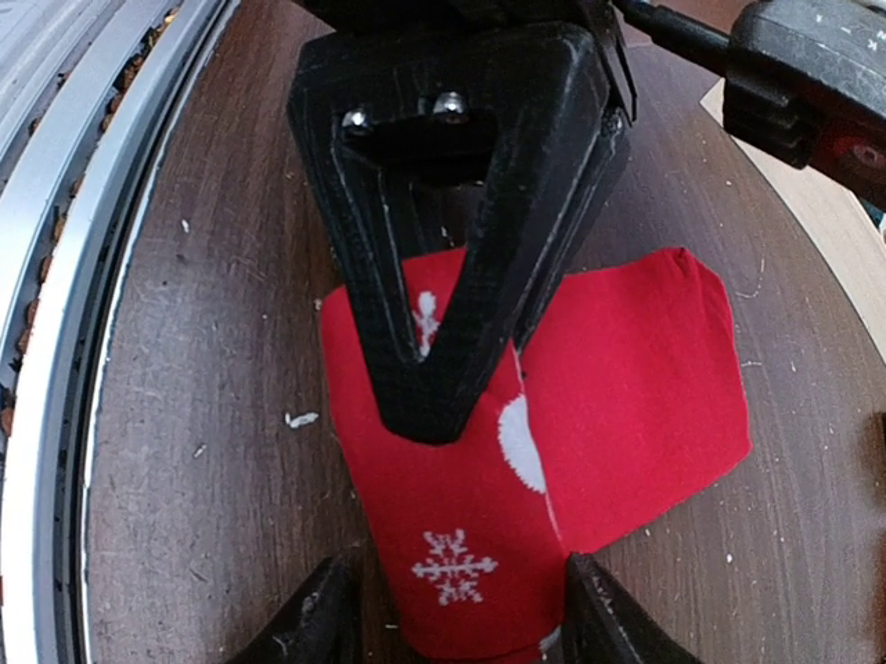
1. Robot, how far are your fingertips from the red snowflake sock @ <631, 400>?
78 mm
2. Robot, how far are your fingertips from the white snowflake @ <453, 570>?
15 mm
